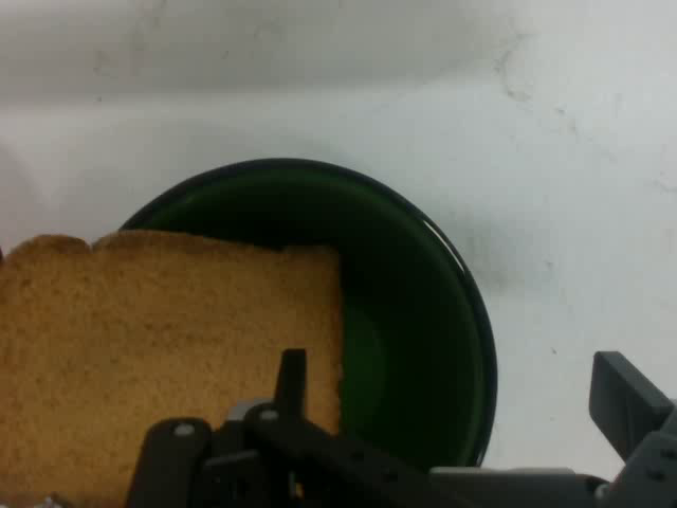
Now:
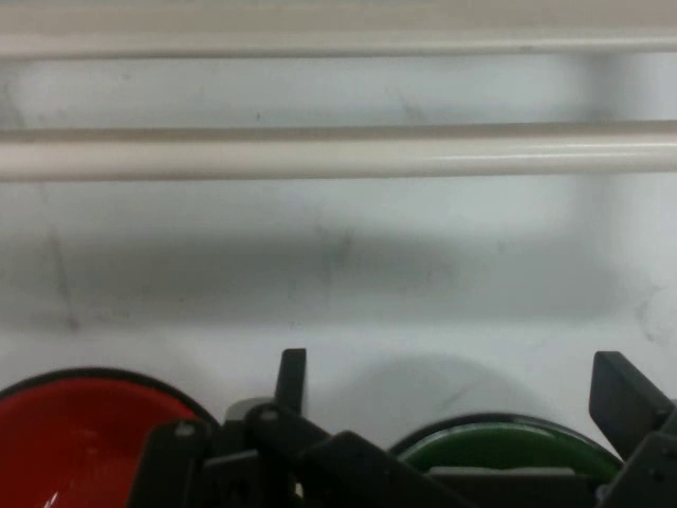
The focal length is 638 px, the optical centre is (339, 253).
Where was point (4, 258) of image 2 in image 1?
out of view
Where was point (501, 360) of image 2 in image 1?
[335, 129]
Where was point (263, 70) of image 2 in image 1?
out of view
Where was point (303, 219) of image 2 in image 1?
out of view
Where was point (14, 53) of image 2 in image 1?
out of view
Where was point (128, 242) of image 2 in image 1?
out of view
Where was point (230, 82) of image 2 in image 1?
out of view
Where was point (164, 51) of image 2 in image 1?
out of view
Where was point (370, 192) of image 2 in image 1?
out of view
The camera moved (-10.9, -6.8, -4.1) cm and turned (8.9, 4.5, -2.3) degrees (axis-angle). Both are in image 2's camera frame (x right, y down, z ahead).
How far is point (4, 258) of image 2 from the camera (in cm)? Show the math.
In image 1: out of view, so can't triangulate
Estimated depth ≈ 35.2 cm
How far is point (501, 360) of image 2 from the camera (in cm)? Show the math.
In image 1: (335, 129)
Lens distortion: small
Corrected for the turn = (335, 129) rotated by (-8.9, -4.5, 2.3) degrees = (288, 228)
Parallax in x = 288 - 501 = -213 px
Pixels from centre = 288 - 339 = -51 px
Depth = (focal length · move right - pixels from centre · move ahead) / parallax = (638 · (-10.9) - (-51) · (-4.1)) / (-213) = (-6954.2 - 209.1) / (-213) = -7163.3 / (-213) = 33.6 cm
